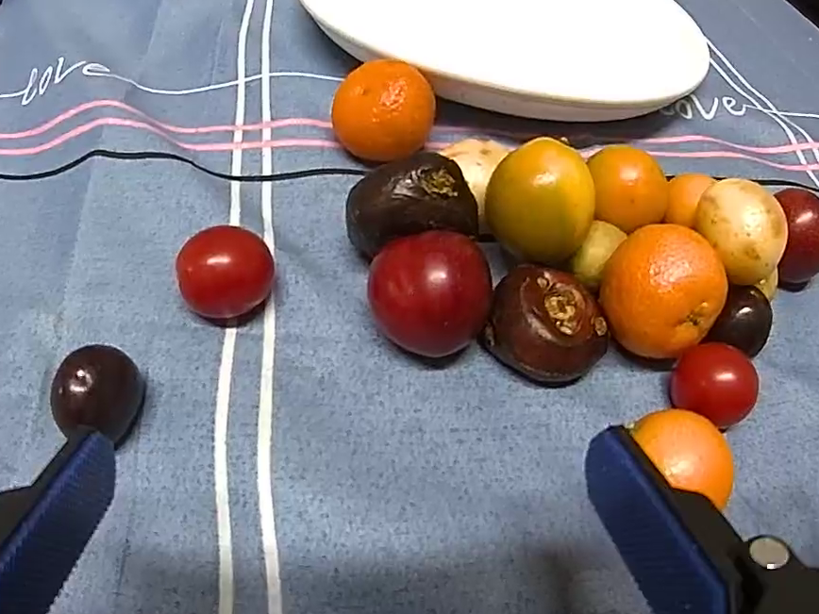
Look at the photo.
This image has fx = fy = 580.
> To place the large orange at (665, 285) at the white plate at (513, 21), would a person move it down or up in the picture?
up
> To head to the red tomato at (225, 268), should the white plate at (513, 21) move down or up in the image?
down
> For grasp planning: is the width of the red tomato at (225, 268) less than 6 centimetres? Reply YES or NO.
YES.
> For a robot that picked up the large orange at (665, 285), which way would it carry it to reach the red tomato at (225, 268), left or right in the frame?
left
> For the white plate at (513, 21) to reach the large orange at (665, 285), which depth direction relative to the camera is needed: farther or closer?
closer
